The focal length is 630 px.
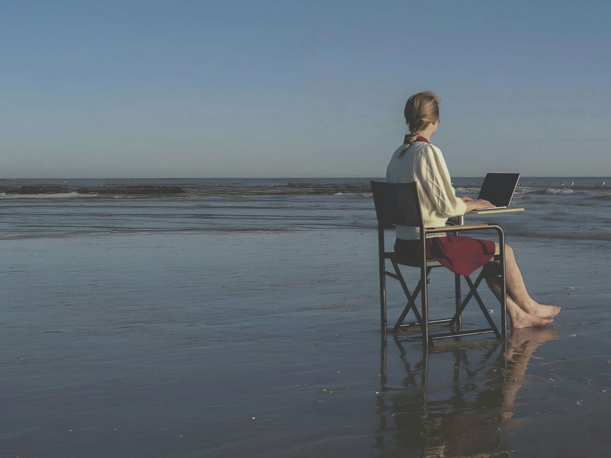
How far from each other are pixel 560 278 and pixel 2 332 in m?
5.49

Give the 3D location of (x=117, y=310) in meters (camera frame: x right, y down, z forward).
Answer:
(-1.60, 0.69, 5.34)

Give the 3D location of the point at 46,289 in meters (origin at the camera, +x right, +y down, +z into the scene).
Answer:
(-2.63, 0.61, 6.36)

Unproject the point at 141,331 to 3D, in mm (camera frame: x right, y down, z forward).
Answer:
(-1204, 750, 4603)

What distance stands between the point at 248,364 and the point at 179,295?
95.5 inches

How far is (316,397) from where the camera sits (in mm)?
3166

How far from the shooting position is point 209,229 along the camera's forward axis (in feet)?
46.5

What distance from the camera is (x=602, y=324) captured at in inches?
182

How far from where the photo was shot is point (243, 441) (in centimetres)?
263

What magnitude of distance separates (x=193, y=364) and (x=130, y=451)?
1221mm

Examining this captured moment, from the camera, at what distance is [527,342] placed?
4.20 m

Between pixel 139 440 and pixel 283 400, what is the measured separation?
0.76 metres

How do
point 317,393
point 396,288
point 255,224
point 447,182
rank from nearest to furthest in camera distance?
1. point 317,393
2. point 447,182
3. point 396,288
4. point 255,224

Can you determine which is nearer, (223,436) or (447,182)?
(223,436)

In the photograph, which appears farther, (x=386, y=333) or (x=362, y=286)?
(x=362, y=286)

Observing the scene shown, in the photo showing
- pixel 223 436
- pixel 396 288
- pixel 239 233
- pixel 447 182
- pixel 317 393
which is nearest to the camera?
pixel 223 436

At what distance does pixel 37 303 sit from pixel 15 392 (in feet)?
8.35

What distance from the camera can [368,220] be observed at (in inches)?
681

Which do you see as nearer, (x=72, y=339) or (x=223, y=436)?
(x=223, y=436)

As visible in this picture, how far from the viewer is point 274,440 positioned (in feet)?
8.65

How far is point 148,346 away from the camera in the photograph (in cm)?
418

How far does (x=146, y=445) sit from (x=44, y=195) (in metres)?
43.6

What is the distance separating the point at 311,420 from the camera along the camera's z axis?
286 centimetres
